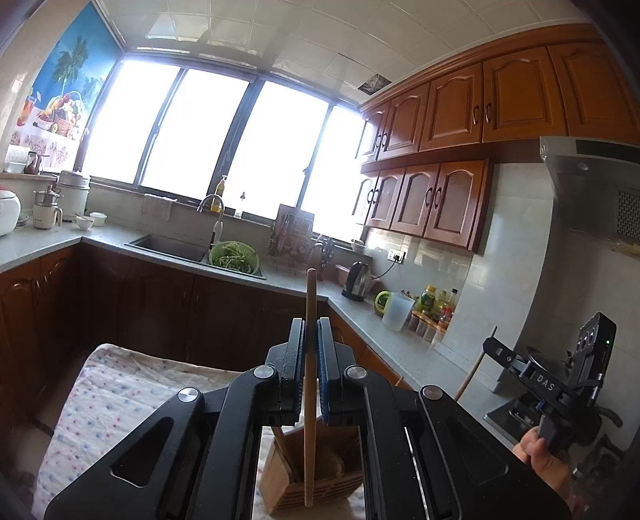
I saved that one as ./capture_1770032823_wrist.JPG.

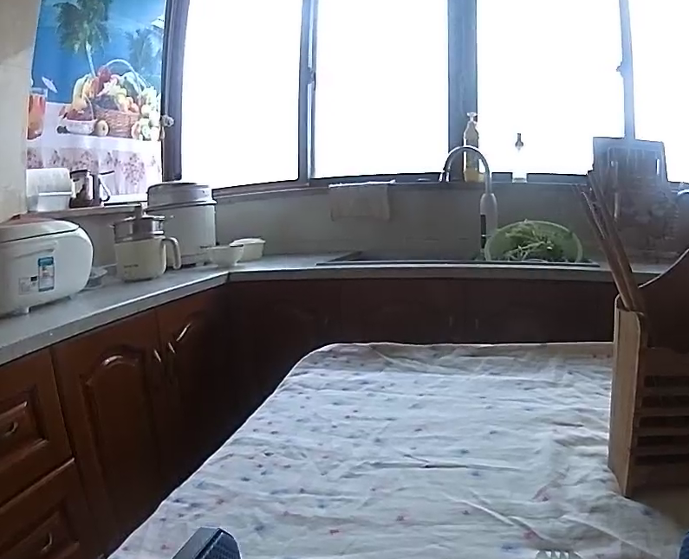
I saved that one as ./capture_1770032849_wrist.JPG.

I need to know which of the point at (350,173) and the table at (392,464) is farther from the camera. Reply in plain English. Comparing the table at (392,464) and the point at (350,173), the more distant object is the point at (350,173).
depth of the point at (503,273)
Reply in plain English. Seen from the camera, the point at (503,273) lies at a depth of 1.35 m.
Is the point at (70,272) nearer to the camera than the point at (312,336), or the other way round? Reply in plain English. In the depth comparison of the point at (312,336) and the point at (70,272), the closer one is the point at (70,272).
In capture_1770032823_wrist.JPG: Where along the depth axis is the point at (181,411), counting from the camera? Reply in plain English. Along the camera's viewing axis, the point at (181,411) is 0.06 m out.
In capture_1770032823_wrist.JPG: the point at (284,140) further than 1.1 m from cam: yes
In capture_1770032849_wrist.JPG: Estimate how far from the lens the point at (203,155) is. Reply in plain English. The point at (203,155) sits 2.42 m from the camera.
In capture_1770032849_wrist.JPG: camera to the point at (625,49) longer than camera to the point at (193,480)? yes
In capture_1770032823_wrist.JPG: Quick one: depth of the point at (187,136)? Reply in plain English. The point at (187,136) sits 1.58 m from the camera.
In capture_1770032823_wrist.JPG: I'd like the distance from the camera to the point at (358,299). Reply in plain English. By my estimate, the point at (358,299) is 1.45 m from the camera.
